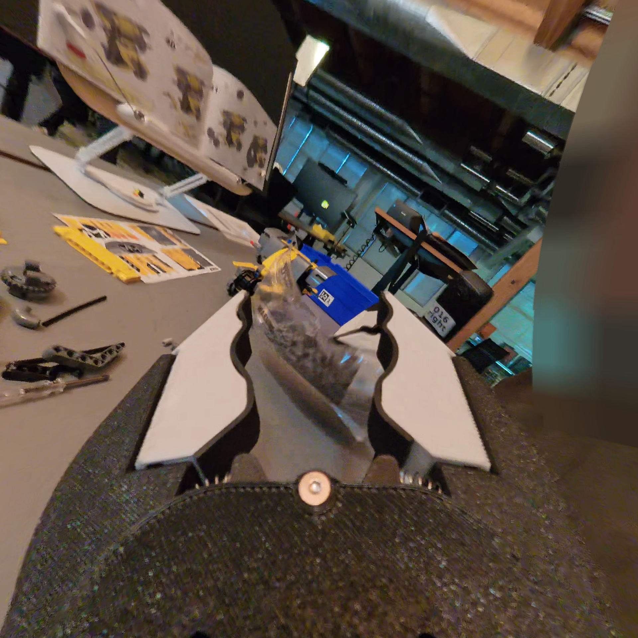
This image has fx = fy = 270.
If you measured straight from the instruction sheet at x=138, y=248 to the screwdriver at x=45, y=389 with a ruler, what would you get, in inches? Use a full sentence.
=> The segment joining the instruction sheet at x=138, y=248 and the screwdriver at x=45, y=389 has a length of 10.3 in.
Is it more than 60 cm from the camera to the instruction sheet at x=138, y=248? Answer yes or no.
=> no
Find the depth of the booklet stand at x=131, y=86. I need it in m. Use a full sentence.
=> The range from the camera to the booklet stand at x=131, y=86 is 0.331 m.
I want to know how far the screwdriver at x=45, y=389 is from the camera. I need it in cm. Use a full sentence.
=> In camera coordinates, the screwdriver at x=45, y=389 has a depth of 16.1 cm.
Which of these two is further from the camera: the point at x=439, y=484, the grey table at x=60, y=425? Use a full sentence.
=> Of the point at x=439, y=484 and the grey table at x=60, y=425, the one with the larger depth is the grey table at x=60, y=425.
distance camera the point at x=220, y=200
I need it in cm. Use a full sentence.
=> Along the camera's viewing axis, the point at x=220, y=200 is 224.9 cm out.
